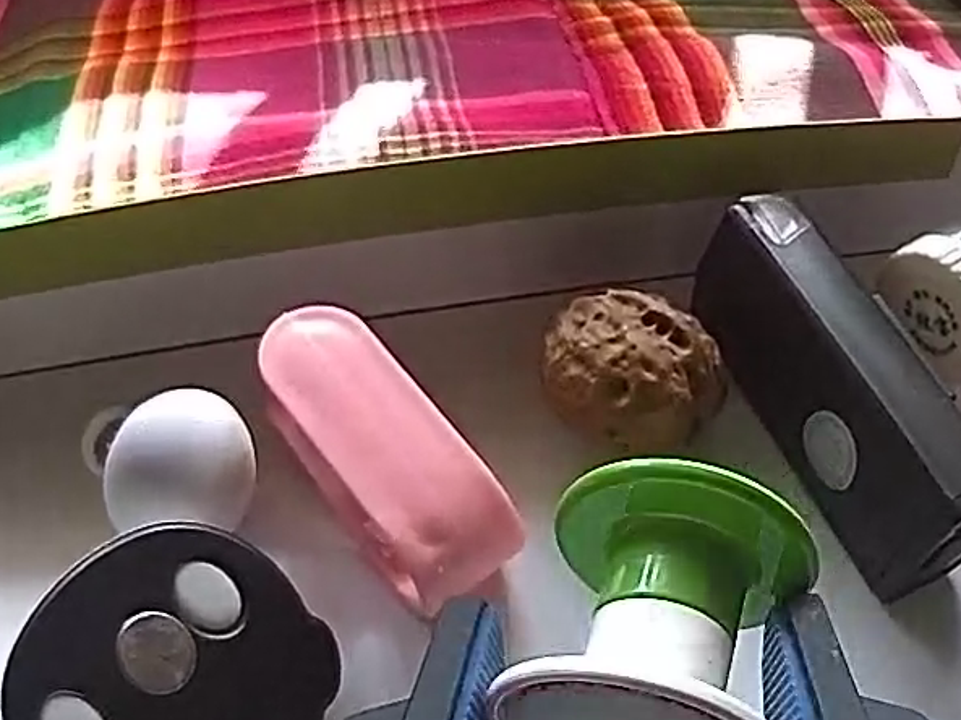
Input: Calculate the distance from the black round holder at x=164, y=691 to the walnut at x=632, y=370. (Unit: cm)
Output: The distance is about 7.9 cm.
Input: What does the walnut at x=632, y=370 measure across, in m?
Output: I'd say 0.028 m.
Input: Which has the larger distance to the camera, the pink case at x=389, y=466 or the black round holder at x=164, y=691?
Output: That's the pink case.
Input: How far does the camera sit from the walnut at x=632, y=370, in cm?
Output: 14.6 cm or so.
